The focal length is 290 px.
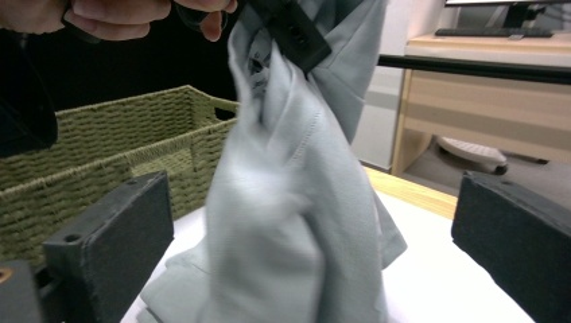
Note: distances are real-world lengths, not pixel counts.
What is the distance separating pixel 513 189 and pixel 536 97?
4.422ft

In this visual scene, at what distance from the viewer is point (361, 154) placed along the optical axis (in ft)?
5.358

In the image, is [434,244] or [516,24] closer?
[434,244]

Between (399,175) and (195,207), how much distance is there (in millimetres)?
1384

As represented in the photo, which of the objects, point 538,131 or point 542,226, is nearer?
point 542,226

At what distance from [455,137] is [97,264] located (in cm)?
151.1

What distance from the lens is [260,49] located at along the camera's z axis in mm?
179

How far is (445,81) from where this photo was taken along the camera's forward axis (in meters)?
1.267

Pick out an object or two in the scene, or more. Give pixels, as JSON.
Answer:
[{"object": "garment", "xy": [296, 202]}]

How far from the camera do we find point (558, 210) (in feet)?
0.214

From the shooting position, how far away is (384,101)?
4.711ft

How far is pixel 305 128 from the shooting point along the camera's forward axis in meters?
0.157

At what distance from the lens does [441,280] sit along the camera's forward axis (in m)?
0.311

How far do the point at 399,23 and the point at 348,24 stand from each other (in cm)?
128.9

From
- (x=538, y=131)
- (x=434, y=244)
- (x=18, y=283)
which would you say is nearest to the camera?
(x=18, y=283)

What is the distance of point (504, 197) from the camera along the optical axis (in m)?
0.073

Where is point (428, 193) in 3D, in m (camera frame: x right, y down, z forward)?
(0.242, 0.054, 0.490)

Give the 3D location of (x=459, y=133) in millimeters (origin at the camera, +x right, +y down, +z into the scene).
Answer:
(785, -122, 1307)
